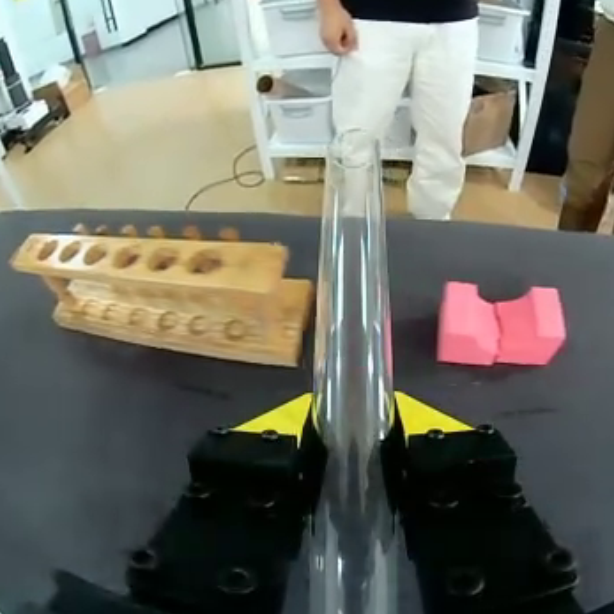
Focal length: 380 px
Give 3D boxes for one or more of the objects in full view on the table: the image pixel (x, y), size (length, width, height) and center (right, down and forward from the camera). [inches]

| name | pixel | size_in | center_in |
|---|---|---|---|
| pink foam block | [533, 326] | [1.7, 1.6, 1.6] | [5.8, 0.8, 8.8] |
| pink foam block | [468, 324] | [1.6, 1.5, 1.5] | [4.2, 0.7, 9.2] |
| wooden test tube rack | [220, 299] | [9.6, 2.5, 3.4] | [-4.9, -0.5, 10.3] |

